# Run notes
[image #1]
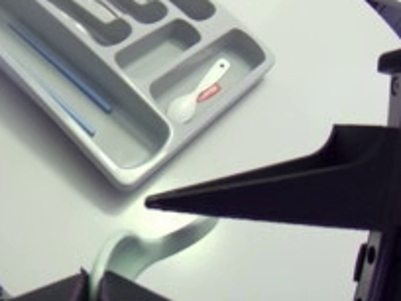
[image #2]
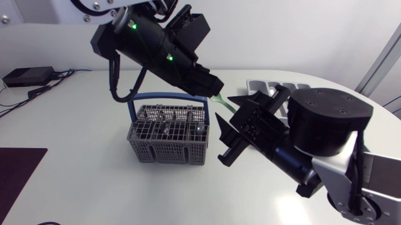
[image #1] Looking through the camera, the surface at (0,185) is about 38.1cm away.
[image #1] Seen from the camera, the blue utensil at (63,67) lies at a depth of 47.5cm.
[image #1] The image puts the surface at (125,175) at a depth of 39.3cm.
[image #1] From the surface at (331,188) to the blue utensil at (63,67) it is 41.0cm.
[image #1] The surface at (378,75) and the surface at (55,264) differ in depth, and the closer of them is the surface at (55,264).
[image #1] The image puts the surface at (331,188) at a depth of 12.7cm.
